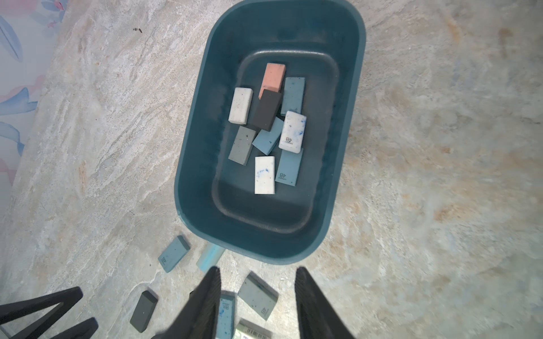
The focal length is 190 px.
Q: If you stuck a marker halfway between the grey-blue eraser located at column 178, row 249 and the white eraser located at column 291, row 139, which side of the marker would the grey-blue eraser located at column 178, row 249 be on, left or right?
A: left
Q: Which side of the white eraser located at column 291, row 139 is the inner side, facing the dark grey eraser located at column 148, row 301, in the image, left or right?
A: left
